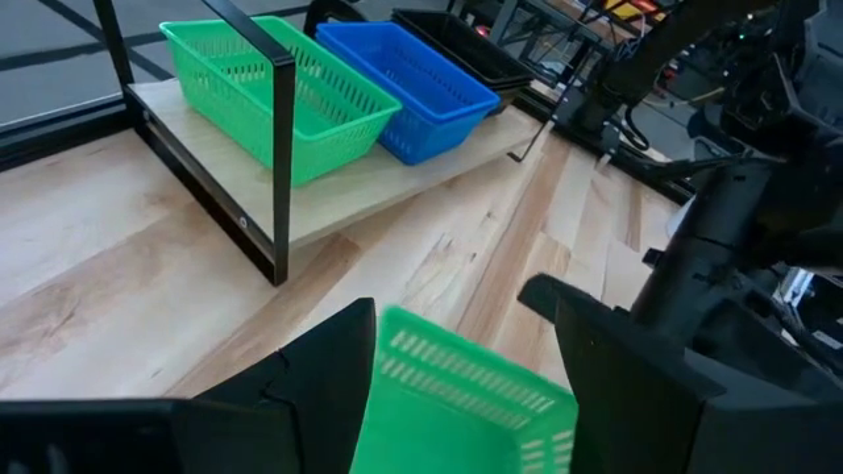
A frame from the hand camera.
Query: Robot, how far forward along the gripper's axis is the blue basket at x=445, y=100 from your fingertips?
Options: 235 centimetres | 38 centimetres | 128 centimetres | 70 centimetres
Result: 38 centimetres
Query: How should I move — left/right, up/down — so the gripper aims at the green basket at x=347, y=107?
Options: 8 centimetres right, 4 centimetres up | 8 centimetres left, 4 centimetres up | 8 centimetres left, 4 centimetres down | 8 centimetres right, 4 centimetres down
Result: 8 centimetres left, 4 centimetres up
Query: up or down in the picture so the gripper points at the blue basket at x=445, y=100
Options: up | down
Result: up
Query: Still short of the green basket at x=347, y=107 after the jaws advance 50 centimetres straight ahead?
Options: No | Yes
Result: No
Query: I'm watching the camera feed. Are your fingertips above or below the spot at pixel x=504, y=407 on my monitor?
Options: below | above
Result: above
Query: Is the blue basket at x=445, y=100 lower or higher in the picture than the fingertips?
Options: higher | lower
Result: higher
